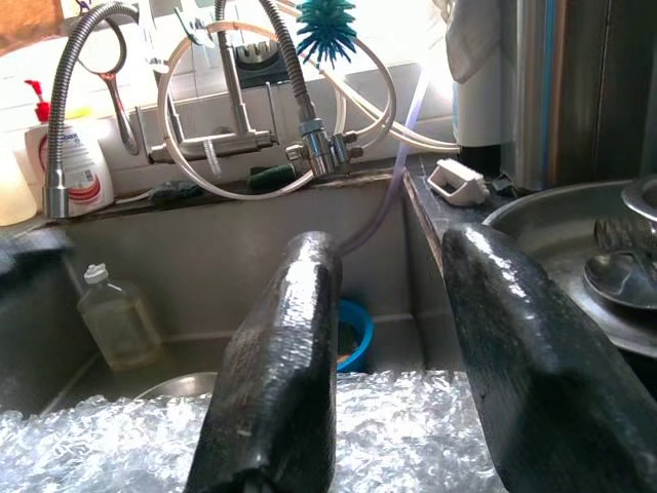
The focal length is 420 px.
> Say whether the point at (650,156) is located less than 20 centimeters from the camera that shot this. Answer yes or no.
no
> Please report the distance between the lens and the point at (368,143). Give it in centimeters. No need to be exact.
approx. 38 centimeters
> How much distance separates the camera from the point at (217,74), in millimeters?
approx. 559 millimeters
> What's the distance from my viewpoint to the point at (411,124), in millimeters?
approx. 495 millimeters
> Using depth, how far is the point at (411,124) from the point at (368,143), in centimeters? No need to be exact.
approx. 14 centimeters
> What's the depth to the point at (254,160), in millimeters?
approx. 567 millimeters
